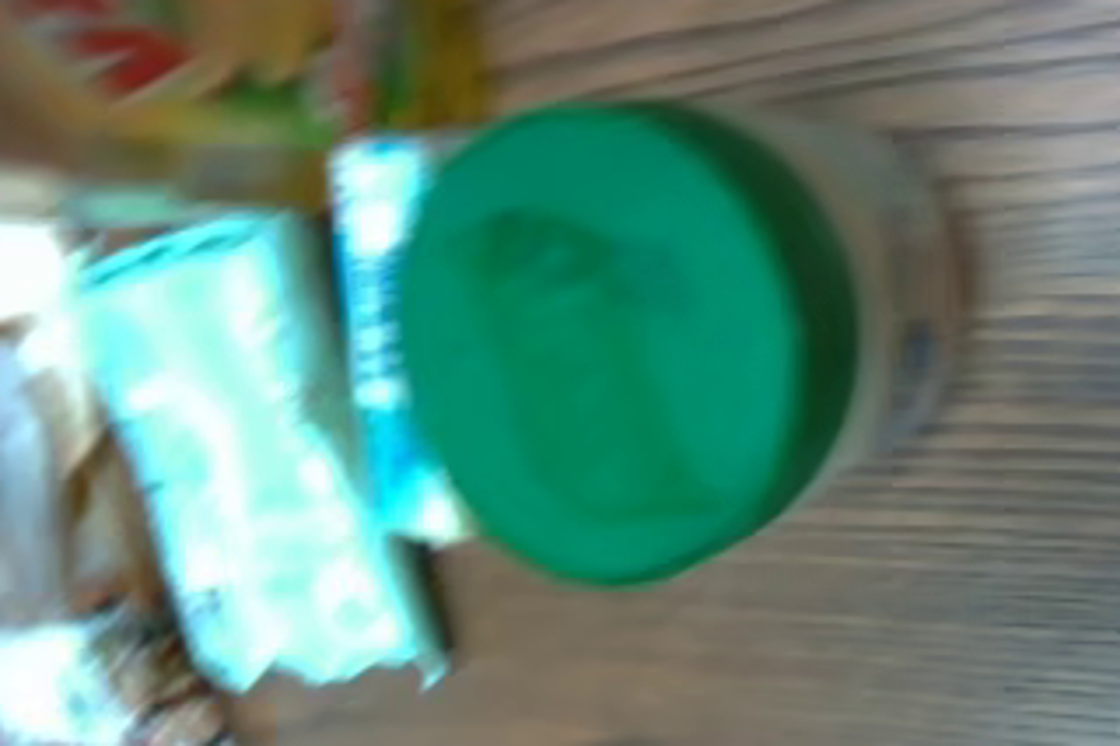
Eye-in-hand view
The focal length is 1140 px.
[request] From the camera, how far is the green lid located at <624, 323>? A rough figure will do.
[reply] Approximately 15 centimeters.
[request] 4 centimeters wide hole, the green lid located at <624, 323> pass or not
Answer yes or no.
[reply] No.
